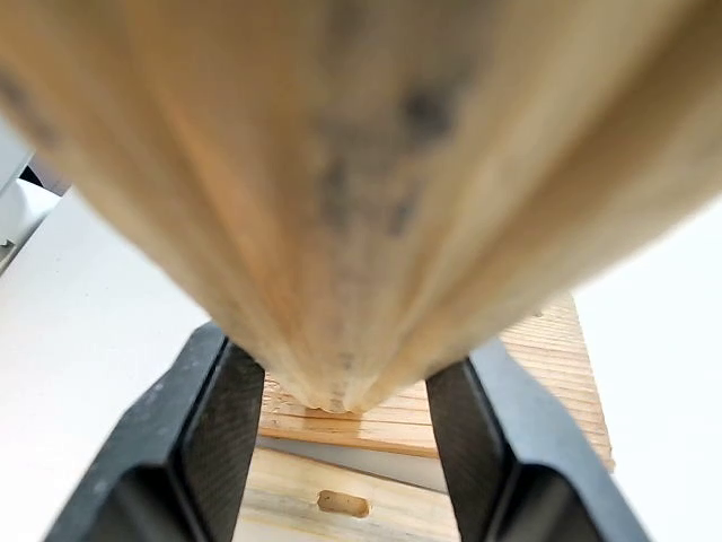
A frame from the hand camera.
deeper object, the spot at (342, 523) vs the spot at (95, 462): The spot at (342, 523).
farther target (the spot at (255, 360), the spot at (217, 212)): The spot at (255, 360).
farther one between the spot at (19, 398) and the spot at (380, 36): The spot at (19, 398).
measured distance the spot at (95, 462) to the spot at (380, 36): 3 inches.
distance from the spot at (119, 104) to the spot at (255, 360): 2 inches.
